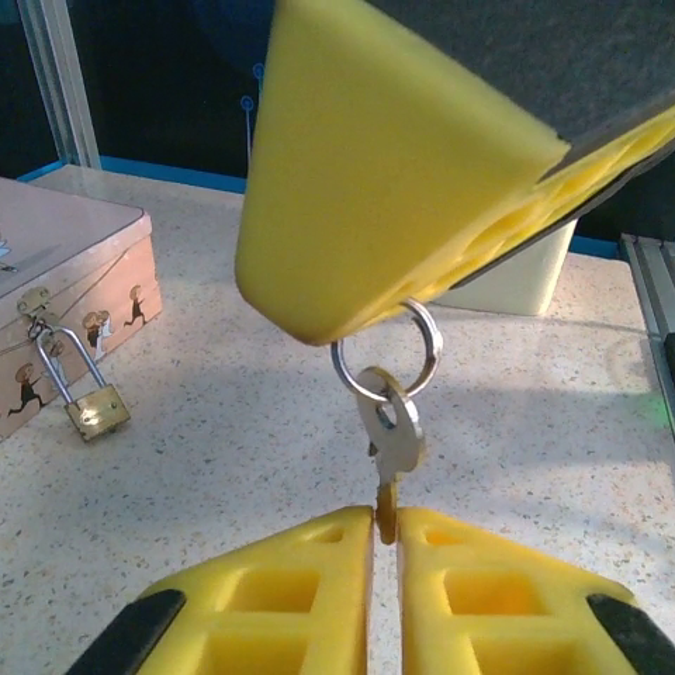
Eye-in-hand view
Someone directly behind the camera, looking where it looks, wants to face the brass padlock @ column 100, row 408. Should they turn right or left?
left
Which side of the gripper, right or left, faces toward the brass padlock @ column 100, row 408 in the camera image?
left
